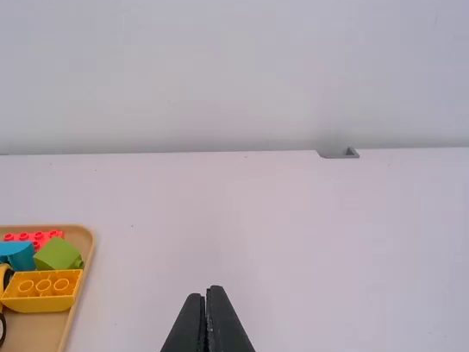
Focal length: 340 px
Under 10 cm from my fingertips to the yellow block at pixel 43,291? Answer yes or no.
no
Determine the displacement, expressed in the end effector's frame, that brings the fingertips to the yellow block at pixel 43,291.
left 13.9 cm; down 14.1 cm; forward 15.4 cm
